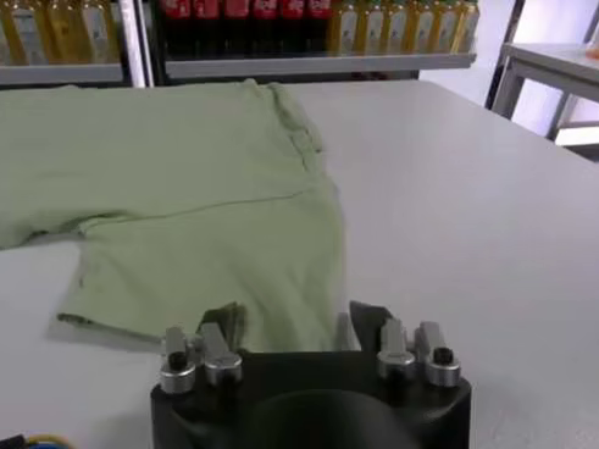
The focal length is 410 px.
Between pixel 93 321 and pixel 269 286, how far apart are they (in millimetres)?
98

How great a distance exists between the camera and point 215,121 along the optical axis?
48.1 cm

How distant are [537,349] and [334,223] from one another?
14.8 centimetres

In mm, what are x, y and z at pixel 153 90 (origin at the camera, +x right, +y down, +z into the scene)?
(-208, -189, 567)

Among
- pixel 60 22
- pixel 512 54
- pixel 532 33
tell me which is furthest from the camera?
pixel 532 33

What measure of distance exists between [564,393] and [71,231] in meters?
0.318

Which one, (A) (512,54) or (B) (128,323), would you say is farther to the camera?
(A) (512,54)

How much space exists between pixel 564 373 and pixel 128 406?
212 millimetres

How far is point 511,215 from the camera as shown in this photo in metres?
0.334

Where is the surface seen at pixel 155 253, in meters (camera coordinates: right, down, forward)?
(-0.097, 0.019, 0.267)

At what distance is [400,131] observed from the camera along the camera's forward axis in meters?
0.488

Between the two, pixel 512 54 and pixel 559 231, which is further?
pixel 512 54

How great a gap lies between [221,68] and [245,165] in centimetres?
73.2

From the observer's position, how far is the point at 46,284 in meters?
0.241

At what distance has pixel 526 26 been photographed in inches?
76.22

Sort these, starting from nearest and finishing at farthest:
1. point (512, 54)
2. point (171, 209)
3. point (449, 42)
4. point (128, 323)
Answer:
point (128, 323) < point (171, 209) < point (512, 54) < point (449, 42)

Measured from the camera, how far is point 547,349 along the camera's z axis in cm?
21.8

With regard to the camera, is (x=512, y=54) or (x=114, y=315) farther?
(x=512, y=54)

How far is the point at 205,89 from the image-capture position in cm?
58.0

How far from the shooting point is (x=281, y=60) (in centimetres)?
104.4

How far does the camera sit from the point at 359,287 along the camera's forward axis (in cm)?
25.4

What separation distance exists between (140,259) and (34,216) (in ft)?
0.340

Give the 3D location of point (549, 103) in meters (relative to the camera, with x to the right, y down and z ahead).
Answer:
(1.373, -0.667, 2.256)
